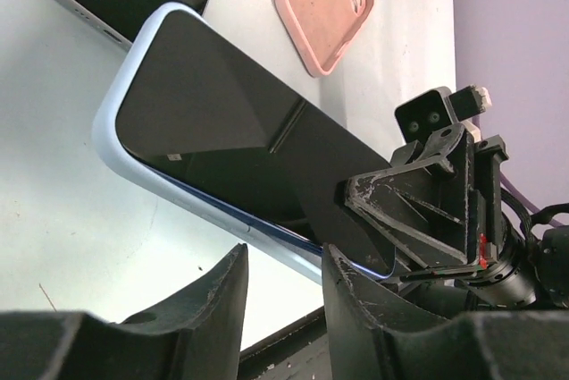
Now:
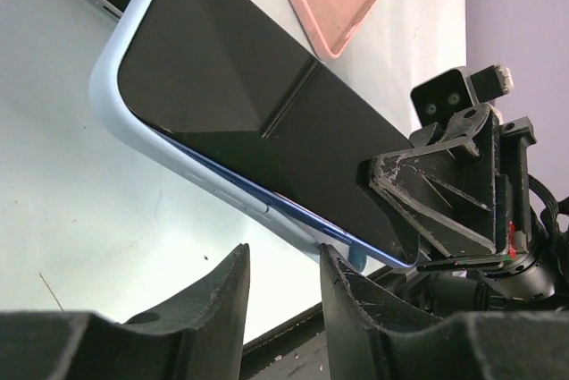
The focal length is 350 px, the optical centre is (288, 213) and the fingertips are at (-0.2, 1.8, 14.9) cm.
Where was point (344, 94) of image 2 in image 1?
[325, 124]
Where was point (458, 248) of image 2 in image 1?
[433, 259]
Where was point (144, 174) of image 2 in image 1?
[140, 190]
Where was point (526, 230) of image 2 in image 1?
[497, 241]
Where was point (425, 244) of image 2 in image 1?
[402, 256]
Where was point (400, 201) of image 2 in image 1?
[375, 218]
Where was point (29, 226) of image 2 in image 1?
[29, 238]
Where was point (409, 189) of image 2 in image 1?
[383, 206]
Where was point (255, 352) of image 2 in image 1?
[248, 361]
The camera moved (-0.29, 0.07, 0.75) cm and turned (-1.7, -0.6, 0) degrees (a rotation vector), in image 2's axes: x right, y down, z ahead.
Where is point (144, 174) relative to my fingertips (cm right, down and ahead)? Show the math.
Same point in image 1: (140, 190)
Lens distortion: small
Corrected for the turn = (140, 190) rotated by (1.7, 0.6, 0) degrees = (144, 180)
Parallax in y = 180 − 174 = 6 px, too small to triangulate
Depth ≈ 16.7 cm
Right of the camera = (x − centre x) × depth ÷ focal length = (144 − 288) × 16.7 ÷ 350 = -6.9 cm
Down from the camera = (y − centre y) × depth ÷ focal length = (174 − 213) × 16.7 ÷ 350 = -1.9 cm
From the fingertips = (right, down, depth) − fingertips = (-6.9, -1.9, 16.7) − (-0.2, 1.8, 14.9) = (-6.7, -3.7, 1.8) cm
Between the fingers? no
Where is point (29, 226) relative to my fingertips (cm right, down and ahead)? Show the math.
Same point in image 1: (29, 238)
Lens distortion: small
Corrected for the turn = (29, 238) rotated by (1.7, 0.6, 0) degrees = (35, 227)
Parallax in x = 35 − 29 = 6 px, too small to triangulate
Depth ≈ 13.2 cm
Right of the camera = (x − centre x) × depth ÷ focal length = (29 − 288) × 13.2 ÷ 350 = -9.8 cm
Down from the camera = (y − centre y) × depth ÷ focal length = (226 − 213) × 13.2 ÷ 350 = 0.5 cm
From the fingertips = (right, down, depth) − fingertips = (-9.8, 0.5, 13.2) − (-0.2, 1.8, 14.9) = (-9.6, -1.3, -1.7) cm
Between the fingers? no
